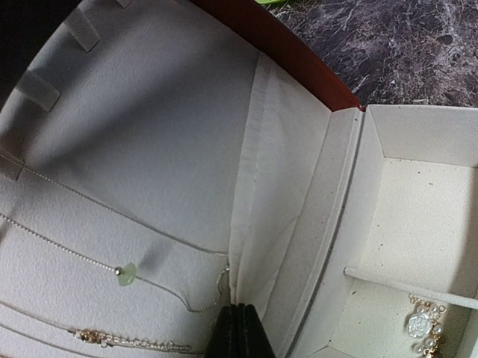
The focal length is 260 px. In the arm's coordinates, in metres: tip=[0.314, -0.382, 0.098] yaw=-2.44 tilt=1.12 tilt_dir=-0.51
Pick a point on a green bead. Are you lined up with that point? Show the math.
Green bead: at (127, 276)
Going straight down, the gripper lands at: (268, 316)
Error right in the image ≈ -0.020 m
Error up in the image ≈ 0.010 m
Image right, in the arm's axes = (cos(yaw), sin(yaw)) = (cos(-2.44), sin(-2.44)) = (-0.764, -0.645)
Image up, in the arm's axes = (-sin(yaw), cos(yaw)) = (0.645, -0.764)
Move = error right × image right + error up × image up = -0.020 × (-0.764, -0.645) + 0.010 × (0.645, -0.764) = (0.022, 0.005) m
Target = tip + move = (0.314, -0.382) + (0.022, 0.005) = (0.336, -0.377) m
Distance to move = √(0.022² + 0.005²) = 0.023 m
Lined up (within 0.02 m)? 0.023 ≥ 0.02, so no
